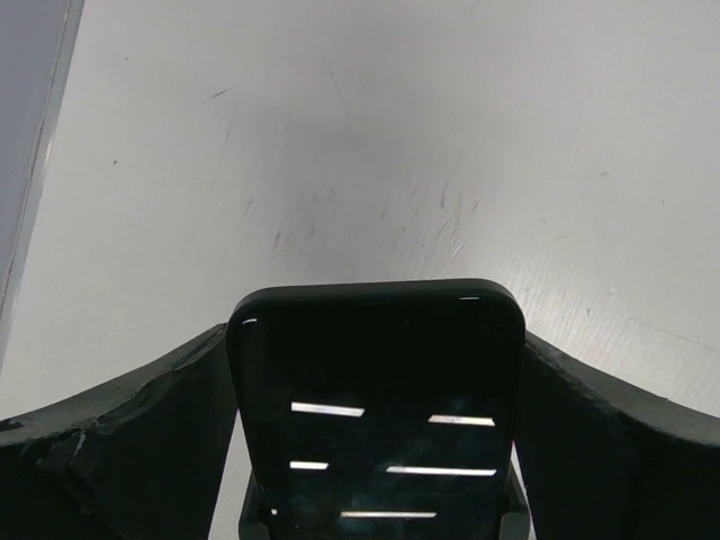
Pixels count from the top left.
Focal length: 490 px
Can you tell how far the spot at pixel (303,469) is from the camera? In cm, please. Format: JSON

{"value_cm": 13.2}

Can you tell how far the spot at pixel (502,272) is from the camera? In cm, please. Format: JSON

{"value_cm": 32.2}

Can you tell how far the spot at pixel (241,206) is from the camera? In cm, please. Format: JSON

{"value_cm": 34.2}

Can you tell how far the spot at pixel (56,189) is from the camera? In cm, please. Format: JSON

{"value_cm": 36.0}

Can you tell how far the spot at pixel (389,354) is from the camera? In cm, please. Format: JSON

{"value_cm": 12.0}

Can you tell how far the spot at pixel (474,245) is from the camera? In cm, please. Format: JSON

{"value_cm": 32.3}

